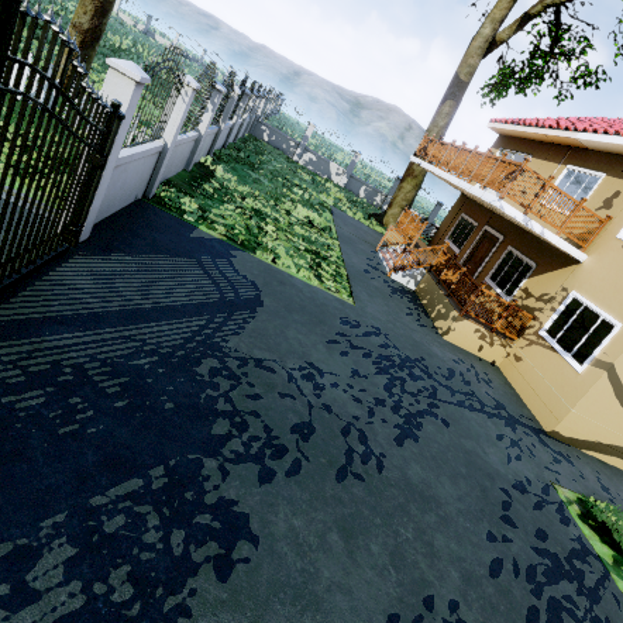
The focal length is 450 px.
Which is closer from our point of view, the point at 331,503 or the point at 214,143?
the point at 331,503

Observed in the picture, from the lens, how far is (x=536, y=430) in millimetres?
9699

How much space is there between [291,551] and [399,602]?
1149 millimetres

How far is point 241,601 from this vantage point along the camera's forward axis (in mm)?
3499

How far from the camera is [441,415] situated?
7988 millimetres

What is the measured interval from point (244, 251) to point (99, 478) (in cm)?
683

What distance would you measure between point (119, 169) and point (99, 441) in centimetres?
494

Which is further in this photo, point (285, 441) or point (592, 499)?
point (592, 499)

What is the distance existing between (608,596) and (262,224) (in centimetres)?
1058

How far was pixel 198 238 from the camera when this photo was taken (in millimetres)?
9387

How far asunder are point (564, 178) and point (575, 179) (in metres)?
0.59

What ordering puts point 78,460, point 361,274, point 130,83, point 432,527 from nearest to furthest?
point 78,460 → point 432,527 → point 130,83 → point 361,274

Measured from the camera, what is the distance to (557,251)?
12308 mm

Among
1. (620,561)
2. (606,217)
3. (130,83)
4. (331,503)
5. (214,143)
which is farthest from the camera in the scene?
(214,143)

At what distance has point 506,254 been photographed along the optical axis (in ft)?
48.2

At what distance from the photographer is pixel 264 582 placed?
371cm

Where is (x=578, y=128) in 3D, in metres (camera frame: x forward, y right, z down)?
(12.77, 7.97, -5.44)

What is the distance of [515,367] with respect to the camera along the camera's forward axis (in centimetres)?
1188

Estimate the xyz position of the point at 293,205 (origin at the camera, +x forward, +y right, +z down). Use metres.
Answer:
(16.41, -0.57, -3.85)

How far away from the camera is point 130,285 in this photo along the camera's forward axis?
21.7 feet

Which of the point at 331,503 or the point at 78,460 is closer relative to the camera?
the point at 78,460

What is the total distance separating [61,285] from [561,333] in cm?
1064

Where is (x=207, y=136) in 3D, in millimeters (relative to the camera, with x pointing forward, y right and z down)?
(14150, -3094, -5361)
